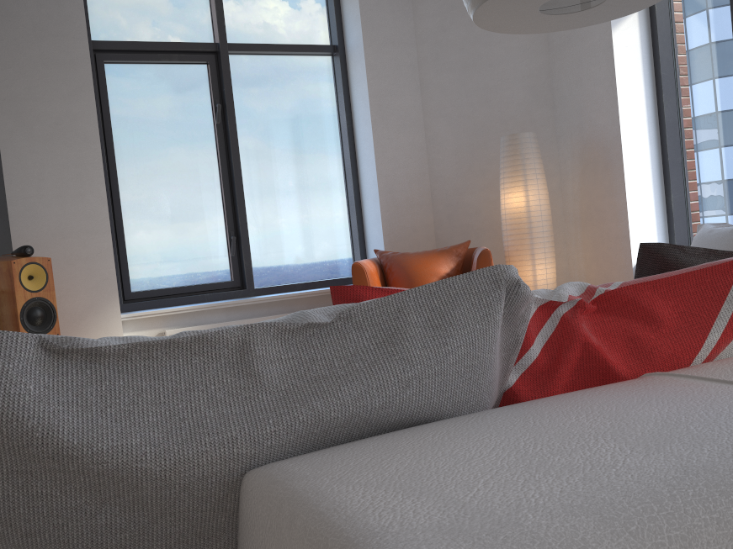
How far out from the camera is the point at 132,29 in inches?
213

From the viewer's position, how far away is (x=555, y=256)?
18.2ft

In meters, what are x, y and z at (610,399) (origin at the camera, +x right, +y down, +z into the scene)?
(0.19, 0.10, 0.58)

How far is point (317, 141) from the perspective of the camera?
235 inches

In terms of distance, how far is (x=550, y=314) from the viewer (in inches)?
30.8

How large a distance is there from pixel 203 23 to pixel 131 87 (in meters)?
0.74

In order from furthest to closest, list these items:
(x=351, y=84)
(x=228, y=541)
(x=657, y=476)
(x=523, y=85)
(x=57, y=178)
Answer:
(x=351, y=84), (x=523, y=85), (x=57, y=178), (x=228, y=541), (x=657, y=476)

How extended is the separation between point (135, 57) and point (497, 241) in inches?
117

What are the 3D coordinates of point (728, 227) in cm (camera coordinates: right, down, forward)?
(146, -19, 300)

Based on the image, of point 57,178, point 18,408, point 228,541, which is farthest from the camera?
point 57,178

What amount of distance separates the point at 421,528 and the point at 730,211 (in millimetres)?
4948

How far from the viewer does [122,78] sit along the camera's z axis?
537 centimetres

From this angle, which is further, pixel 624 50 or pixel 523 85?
pixel 523 85

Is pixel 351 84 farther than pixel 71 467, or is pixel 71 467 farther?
pixel 351 84

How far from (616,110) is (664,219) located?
806 mm

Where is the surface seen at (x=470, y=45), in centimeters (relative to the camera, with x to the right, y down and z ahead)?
(79, -173, 566)

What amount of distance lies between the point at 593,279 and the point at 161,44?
3.53 m

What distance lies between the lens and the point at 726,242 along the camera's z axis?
2.90 metres

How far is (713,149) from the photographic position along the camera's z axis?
15.8 feet

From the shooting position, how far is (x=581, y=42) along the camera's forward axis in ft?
16.8

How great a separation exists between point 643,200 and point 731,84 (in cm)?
87

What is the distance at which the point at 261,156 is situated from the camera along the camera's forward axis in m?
5.77

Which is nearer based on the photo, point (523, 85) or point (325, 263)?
point (523, 85)
